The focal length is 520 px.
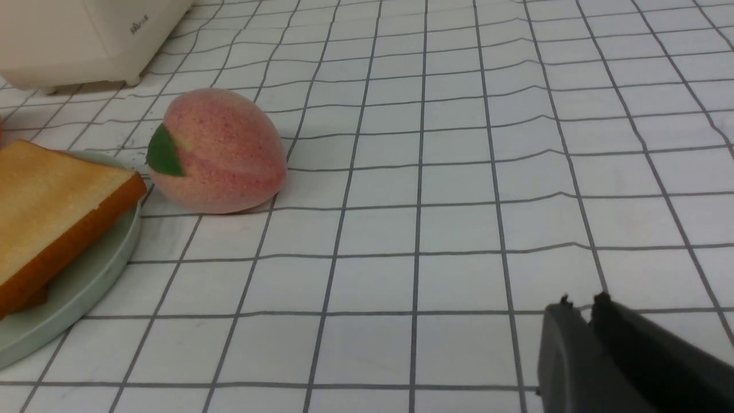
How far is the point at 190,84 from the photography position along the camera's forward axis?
1.565 feet

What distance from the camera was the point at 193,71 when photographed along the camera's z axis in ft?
1.62

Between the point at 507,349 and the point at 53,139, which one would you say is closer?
the point at 507,349

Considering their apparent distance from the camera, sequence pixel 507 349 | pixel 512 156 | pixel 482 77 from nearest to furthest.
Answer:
pixel 507 349 < pixel 512 156 < pixel 482 77

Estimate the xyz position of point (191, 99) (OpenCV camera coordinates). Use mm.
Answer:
(-108, -67, 301)

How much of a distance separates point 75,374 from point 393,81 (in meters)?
0.30

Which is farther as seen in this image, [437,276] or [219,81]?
[219,81]

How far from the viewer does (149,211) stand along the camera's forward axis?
0.35 meters

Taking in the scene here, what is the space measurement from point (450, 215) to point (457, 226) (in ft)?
0.03

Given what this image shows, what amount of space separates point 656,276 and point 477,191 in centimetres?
10.7

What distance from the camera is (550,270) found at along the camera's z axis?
0.27m

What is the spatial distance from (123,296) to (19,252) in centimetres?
5.6

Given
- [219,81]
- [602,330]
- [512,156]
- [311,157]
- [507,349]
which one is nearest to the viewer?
[602,330]

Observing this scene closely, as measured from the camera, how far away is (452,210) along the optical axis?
31.1 centimetres

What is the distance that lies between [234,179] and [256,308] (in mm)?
76

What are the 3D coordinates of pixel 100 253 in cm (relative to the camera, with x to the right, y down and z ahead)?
(-16.7, 2.2, 31.5)

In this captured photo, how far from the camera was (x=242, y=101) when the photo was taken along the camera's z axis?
0.31m

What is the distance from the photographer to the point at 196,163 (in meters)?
0.29

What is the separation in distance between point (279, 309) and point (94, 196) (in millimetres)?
133

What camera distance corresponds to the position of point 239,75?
0.48 m

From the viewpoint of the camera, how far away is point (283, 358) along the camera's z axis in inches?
10.02

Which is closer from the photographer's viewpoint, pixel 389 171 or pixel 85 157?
pixel 389 171

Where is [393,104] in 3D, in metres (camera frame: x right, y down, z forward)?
(0.012, -0.087, 0.405)
